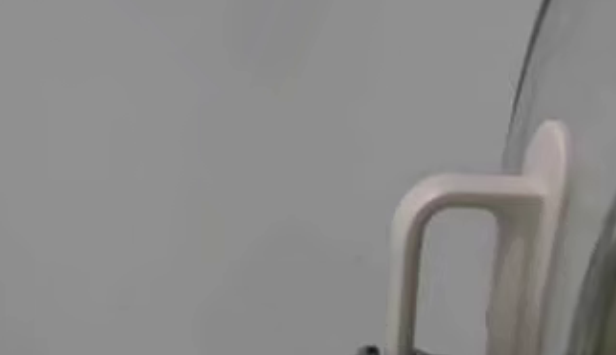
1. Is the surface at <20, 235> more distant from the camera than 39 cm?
Yes
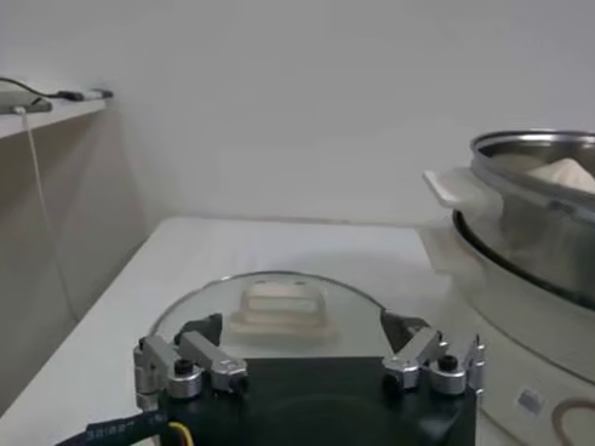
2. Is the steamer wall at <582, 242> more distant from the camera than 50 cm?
No
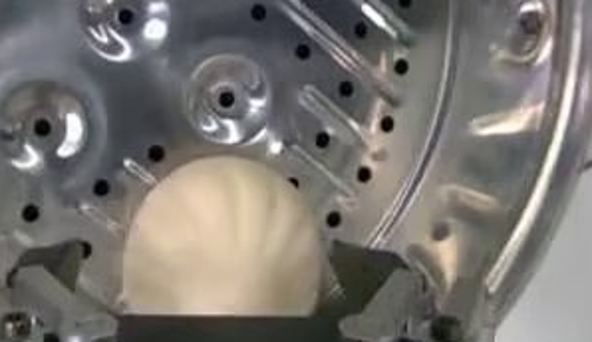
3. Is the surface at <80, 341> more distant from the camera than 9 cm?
Yes
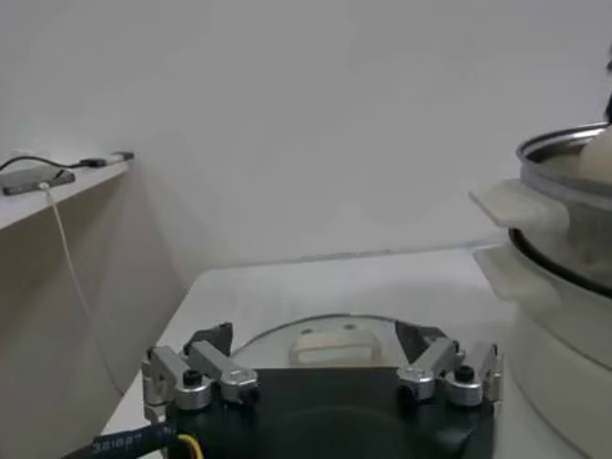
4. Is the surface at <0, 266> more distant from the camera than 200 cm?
No
